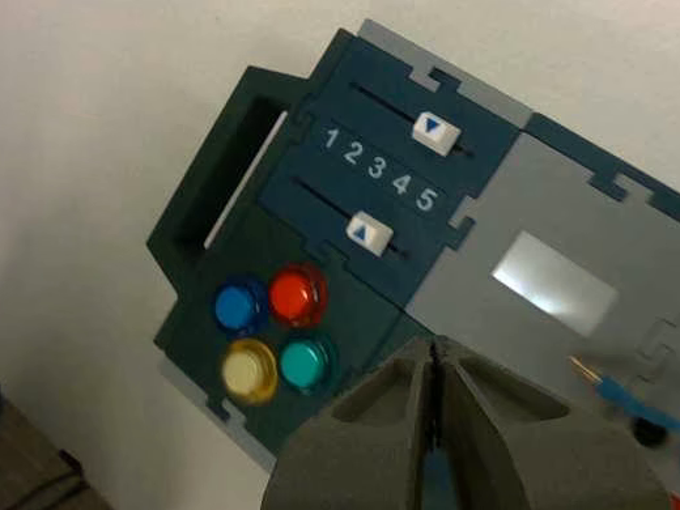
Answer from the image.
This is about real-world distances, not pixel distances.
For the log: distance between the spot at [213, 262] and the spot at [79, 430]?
242 mm.
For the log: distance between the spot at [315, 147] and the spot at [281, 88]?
39 mm.
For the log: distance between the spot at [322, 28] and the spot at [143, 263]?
219 mm.
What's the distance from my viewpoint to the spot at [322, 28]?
388 mm.
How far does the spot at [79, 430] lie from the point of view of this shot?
455 mm.
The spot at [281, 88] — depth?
296 mm.
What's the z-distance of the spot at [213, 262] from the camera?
306 mm.
